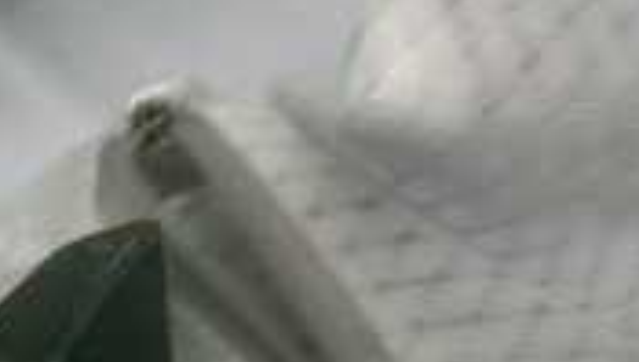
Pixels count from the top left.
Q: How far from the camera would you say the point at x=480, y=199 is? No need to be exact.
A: About 122 mm
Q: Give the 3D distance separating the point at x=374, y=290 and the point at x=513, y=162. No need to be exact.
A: About 31 mm
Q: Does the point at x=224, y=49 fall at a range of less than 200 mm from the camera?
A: Yes
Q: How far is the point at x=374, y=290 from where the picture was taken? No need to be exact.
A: About 114 mm
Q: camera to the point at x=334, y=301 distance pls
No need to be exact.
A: About 109 mm
